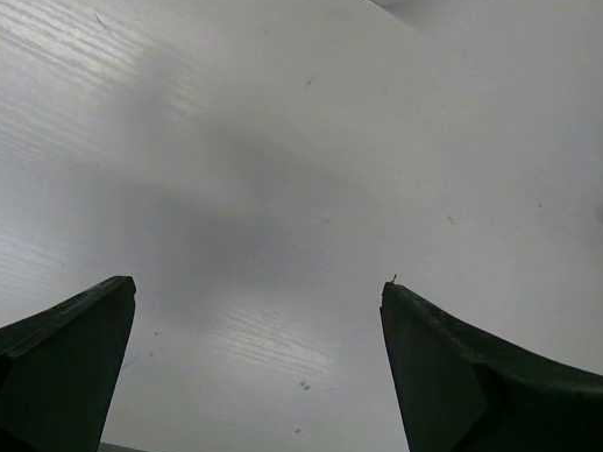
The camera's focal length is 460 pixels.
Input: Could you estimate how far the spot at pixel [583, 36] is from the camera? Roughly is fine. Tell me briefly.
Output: That's 33cm.
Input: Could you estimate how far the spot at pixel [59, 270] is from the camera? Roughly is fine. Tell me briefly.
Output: That's 26cm.
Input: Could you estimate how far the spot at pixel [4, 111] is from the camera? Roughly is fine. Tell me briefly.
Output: That's 23cm.
